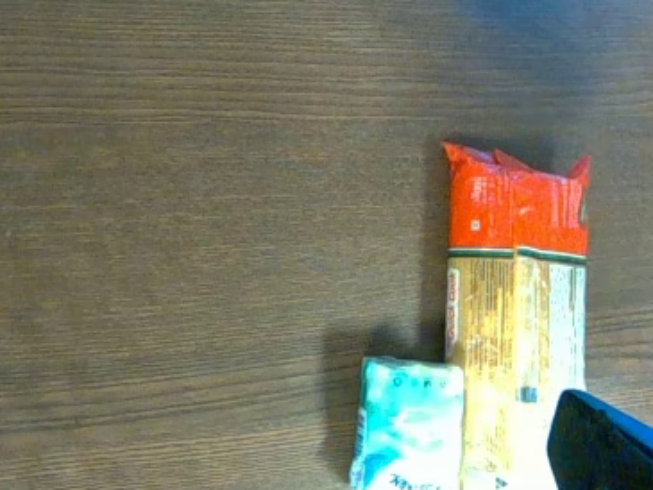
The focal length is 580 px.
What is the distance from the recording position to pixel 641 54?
1.382 feet

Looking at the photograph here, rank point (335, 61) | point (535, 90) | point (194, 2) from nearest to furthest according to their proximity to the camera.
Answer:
point (194, 2), point (335, 61), point (535, 90)

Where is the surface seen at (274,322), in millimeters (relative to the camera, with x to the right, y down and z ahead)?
(-31, 45, 336)

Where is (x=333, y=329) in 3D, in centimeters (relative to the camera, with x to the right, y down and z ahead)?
(0.3, 5.0, 34.5)

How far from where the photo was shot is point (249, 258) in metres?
0.335

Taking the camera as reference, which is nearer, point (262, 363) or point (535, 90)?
point (262, 363)

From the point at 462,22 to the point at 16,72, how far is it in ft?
0.912

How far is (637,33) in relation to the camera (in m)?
0.422

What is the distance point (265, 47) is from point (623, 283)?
279mm

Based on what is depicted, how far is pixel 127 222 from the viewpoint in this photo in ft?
1.040

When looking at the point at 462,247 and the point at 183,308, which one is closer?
the point at 183,308

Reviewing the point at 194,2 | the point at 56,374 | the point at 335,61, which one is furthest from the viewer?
the point at 335,61

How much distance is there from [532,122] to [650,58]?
0.356 ft

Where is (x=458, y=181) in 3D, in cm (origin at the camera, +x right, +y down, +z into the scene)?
(7.9, -3.9, 35.9)

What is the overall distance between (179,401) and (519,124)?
0.275 m

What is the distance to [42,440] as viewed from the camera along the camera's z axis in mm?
297

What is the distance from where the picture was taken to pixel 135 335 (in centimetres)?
31.4

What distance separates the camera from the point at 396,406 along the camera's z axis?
0.321m

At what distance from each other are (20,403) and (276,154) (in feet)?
0.645

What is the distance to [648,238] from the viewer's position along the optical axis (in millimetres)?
411

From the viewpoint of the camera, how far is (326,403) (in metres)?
0.341

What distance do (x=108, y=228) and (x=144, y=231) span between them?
2.0cm

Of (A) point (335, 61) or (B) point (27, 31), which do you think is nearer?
(B) point (27, 31)
